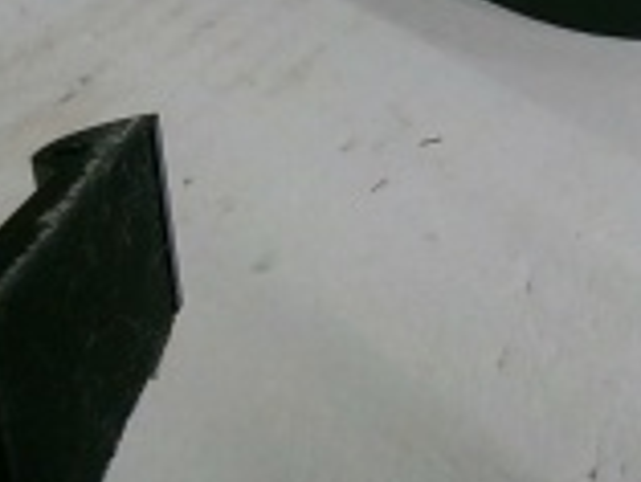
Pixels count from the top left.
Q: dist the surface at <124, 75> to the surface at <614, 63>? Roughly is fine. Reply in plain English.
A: Just about 0.13 m.
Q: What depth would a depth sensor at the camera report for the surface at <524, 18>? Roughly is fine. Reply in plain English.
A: Close to 0.23 m.
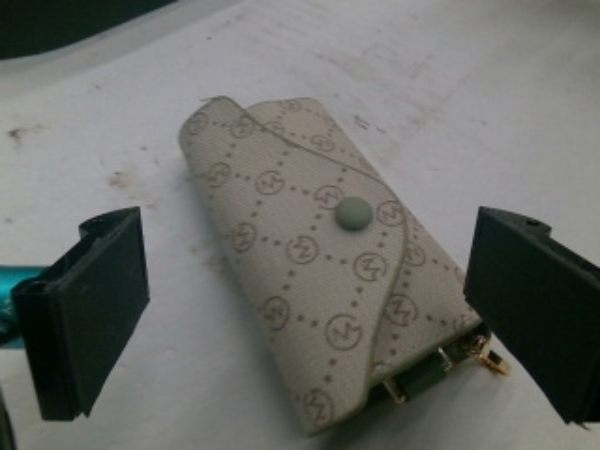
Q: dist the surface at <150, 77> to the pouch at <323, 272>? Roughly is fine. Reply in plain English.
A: Just about 0.14 m.
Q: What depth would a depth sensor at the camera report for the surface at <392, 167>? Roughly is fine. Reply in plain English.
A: Close to 0.17 m.
